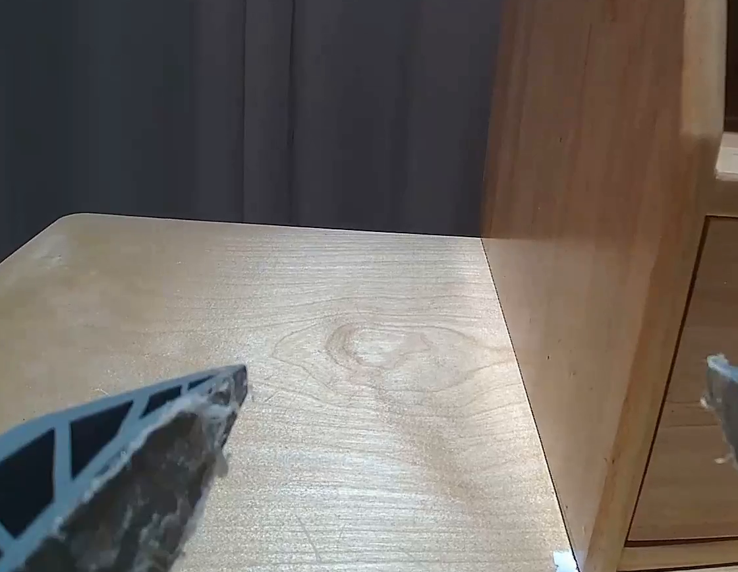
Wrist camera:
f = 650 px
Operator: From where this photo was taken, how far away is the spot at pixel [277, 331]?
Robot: 413 mm
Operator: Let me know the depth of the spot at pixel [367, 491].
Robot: 298 mm
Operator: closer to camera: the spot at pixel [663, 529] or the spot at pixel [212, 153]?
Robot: the spot at pixel [663, 529]
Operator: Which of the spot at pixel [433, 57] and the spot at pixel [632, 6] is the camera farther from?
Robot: the spot at pixel [433, 57]
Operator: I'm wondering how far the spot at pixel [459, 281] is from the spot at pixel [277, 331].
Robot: 144 mm
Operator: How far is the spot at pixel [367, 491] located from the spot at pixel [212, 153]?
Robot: 849 mm
